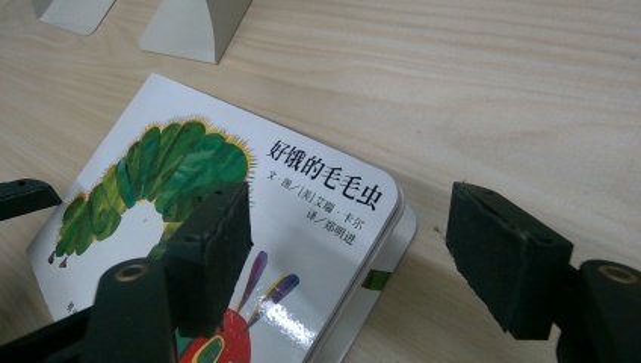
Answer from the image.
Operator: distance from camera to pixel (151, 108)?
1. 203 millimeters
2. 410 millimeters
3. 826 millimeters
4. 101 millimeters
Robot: 1. 203 millimeters
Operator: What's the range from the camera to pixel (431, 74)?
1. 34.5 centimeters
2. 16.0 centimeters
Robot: 2. 16.0 centimeters
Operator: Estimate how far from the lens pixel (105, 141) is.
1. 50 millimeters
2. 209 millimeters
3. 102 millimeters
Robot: 2. 209 millimeters
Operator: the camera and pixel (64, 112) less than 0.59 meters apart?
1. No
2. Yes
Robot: 2. Yes
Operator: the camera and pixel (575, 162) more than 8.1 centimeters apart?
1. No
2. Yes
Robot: 2. Yes
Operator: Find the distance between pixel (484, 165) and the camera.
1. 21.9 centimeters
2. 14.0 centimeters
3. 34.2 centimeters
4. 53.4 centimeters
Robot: 2. 14.0 centimeters
